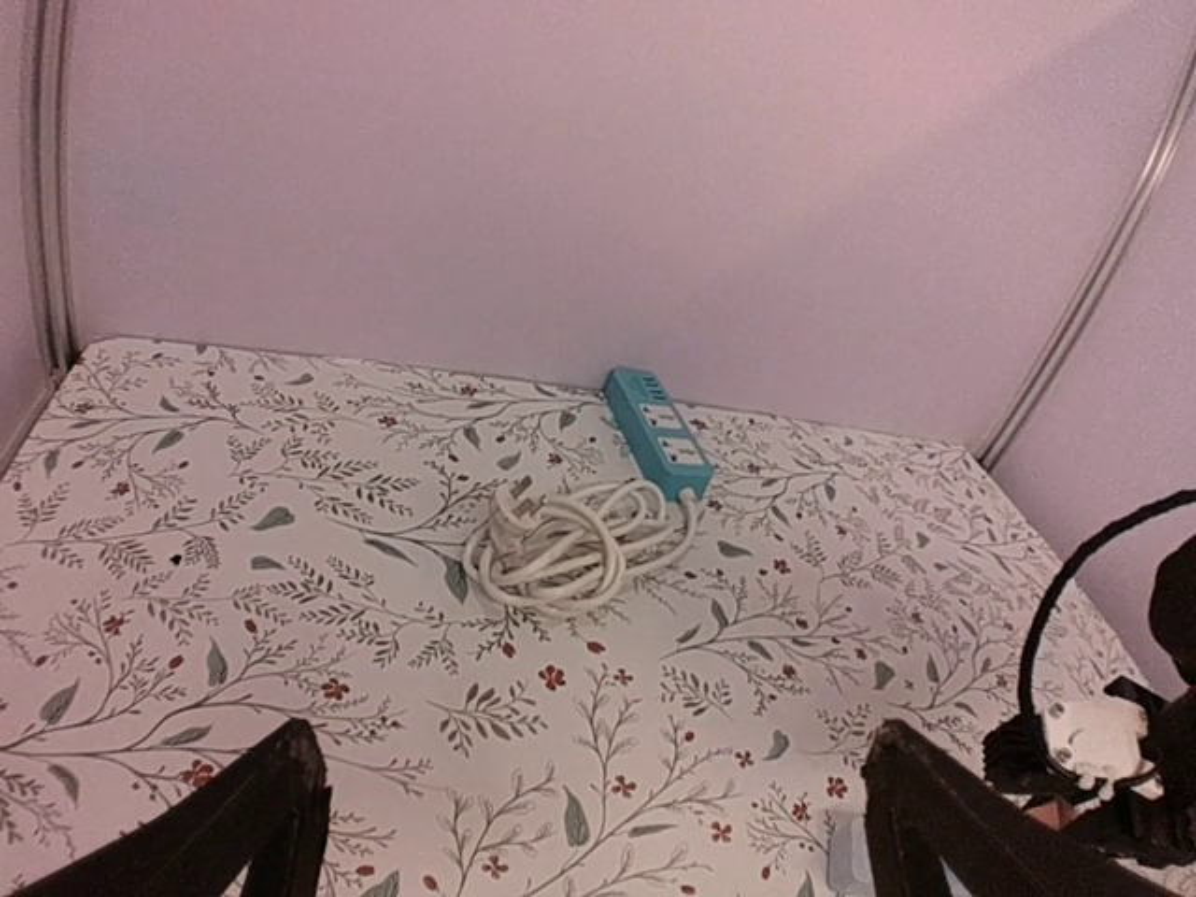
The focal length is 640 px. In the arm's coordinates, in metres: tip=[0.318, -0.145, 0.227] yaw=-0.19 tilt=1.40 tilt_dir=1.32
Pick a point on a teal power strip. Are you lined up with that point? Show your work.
Teal power strip: at (669, 458)
Where the gripper would land if it went straight down: below the image
Offset right in the image: about 0.130 m
Offset up in the image: about 0.381 m
Image right, in the arm's axes = (cos(yaw), sin(yaw)) = (cos(-0.19), sin(-0.19)) = (0.982, -0.189)
Image up, in the arm's axes = (-sin(yaw), cos(yaw)) = (0.189, 0.982)
Move = offset right * image right + offset up * image up = 0.130 * (0.982, -0.189) + 0.381 * (0.189, 0.982) = (0.200, 0.350) m
New position = tip + move = (0.318, -0.145) + (0.200, 0.350) = (0.518, 0.205) m
Length of the move = sqrt(0.200^2 + 0.350^2) = 0.403 m
Lined up (within 0.02 m)? 0.403 >= 0.02, so no
